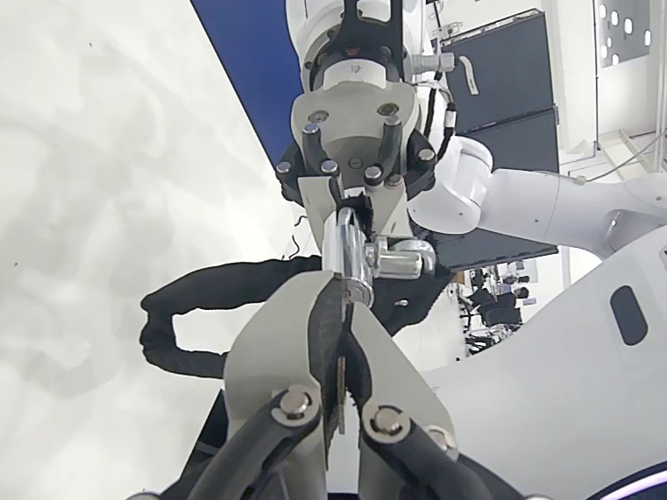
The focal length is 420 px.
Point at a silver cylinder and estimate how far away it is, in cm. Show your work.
Location: (344, 240)
Opposite edges: (322, 263), (366, 254)
Size in the image = √((366 - 322)² + (263 - 254)²) = 45 px
Actual size ≈ 1.8 cm
Depth = focal length × actual size / size in the image = 420 × 1.8 / 45 = 16.8 cm
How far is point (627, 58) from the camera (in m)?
5.26
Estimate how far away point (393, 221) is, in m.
0.20
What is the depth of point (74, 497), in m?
0.30
